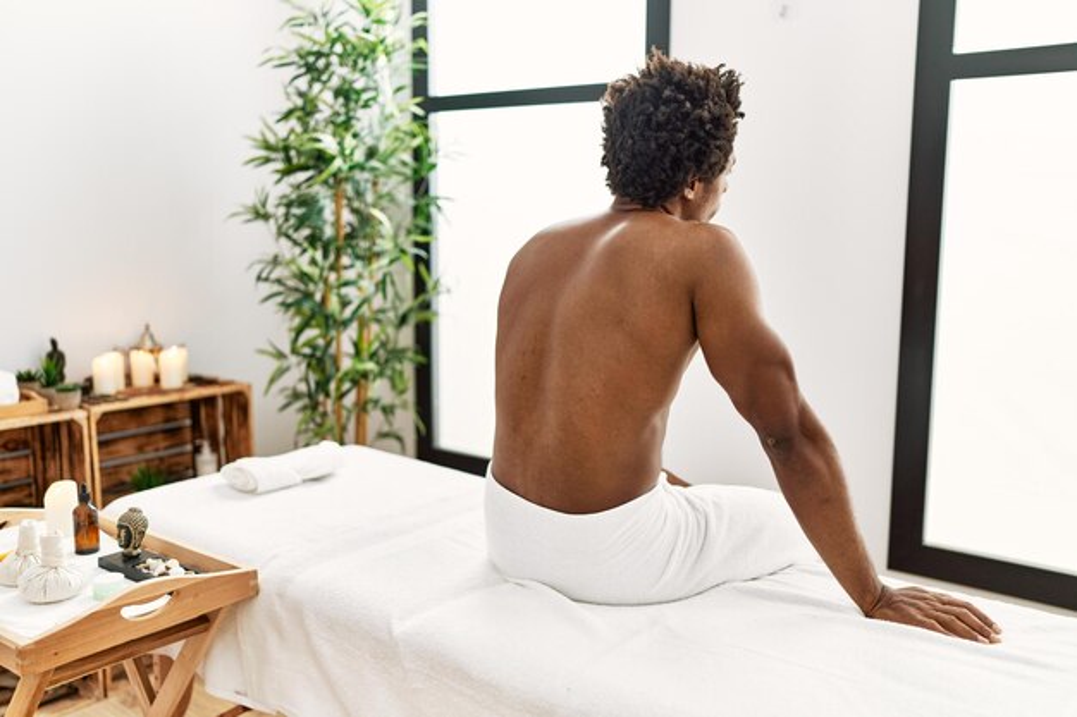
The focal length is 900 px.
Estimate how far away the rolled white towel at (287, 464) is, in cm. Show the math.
Edges: (224, 481), (341, 456)
Physical size ≈ 28.3 cm
Size in pixels = √((341 − 224)² + (481 − 456)²) = 120 px
Distance from the camera = focal length × physical size ÷ size in pixels = 900 × 28.3 ÷ 120 = 212.2 cm
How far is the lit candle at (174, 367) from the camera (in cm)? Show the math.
Edges: (172, 345), (172, 389)
Physical size ≈ 13.5 cm
Size in pixels = 389 − 345 = 44 px
Distance from the camera = focal length × physical size ÷ size in pixels = 900 × 13.5 ÷ 44 = 276.1 cm
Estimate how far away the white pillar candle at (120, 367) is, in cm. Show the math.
Edges: (115, 349), (124, 389)
Physical size ≈ 12.2 cm
Size in pixels = √((124 − 115)² + (389 − 349)²) = 41 px
Distance from the camera = focal length × physical size ÷ size in pixels = 900 × 12.2 ÷ 41 = 267.8 cm
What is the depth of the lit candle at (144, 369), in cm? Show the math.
Edges: (142, 349), (142, 389)
Physical size ≈ 12.1 cm
Size in pixels = 389 − 349 = 40 px
Distance from the camera = focal length × physical size ÷ size in pixels = 900 × 12.1 ÷ 40 = 272.2 cm
